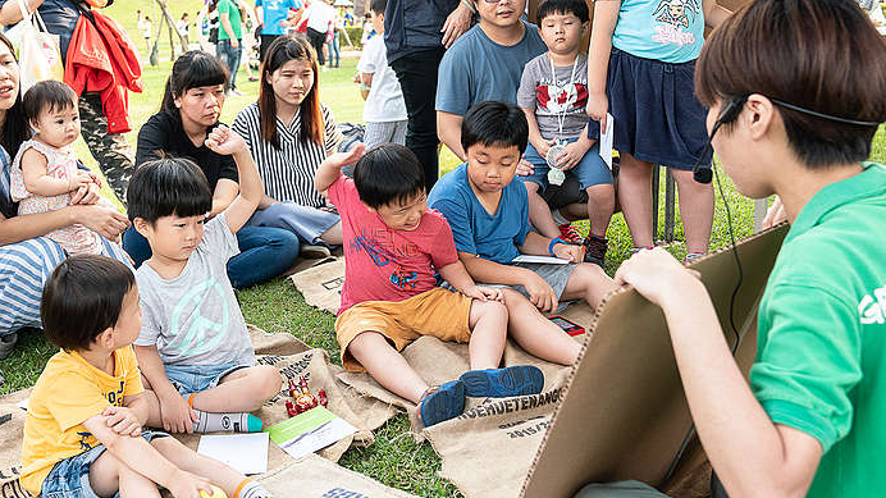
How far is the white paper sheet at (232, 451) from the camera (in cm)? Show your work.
Edge pixels: (197, 451), (268, 448)
Actual span ~ 21.1 cm
Apparent span = sqrt((268 - 197)**2 + (451 - 448)**2) = 71 px
Focal length ~ 850 px
Depth = focal length * actual span / apparent span = 850 * 21.1 / 71 = 252.6 cm
